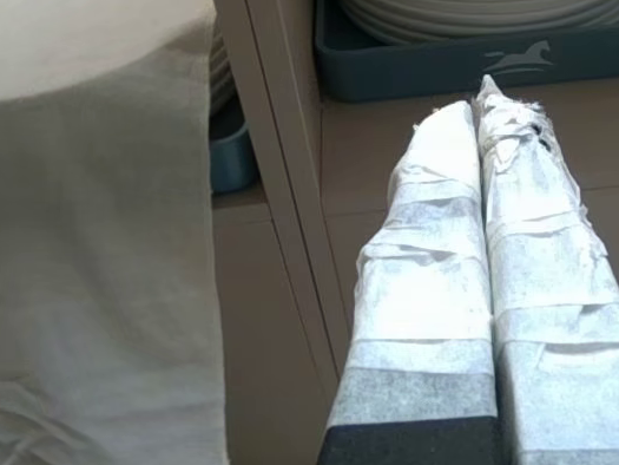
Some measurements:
I need to know which of the spot at (247, 318) and the spot at (300, 432) is farther from the camera. spot at (300, 432)
Let me know the depth of the spot at (575, 72). (Unit: inches) 18.6
Would you say the spot at (322, 368) sits under 9 in away from the camera? (Y/N) N.
Work out how far the spot at (599, 20) is from the spot at (41, 345). (Unit: inches) 16.2
Next, the distance between the spot at (575, 72) and the spot at (247, 318). (Unit: inches) 10.9
